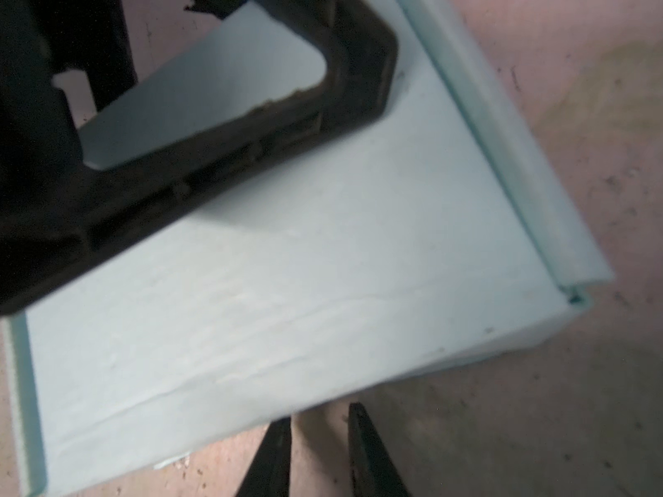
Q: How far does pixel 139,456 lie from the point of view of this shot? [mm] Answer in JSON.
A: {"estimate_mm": 72}
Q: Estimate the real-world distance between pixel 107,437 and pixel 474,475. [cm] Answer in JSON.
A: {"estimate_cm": 11.1}
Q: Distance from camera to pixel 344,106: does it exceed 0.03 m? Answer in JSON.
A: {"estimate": true}
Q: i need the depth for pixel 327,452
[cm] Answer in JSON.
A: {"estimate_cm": 9.7}
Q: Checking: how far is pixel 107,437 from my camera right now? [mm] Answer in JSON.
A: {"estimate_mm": 76}
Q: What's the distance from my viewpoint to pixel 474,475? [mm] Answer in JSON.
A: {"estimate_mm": 87}
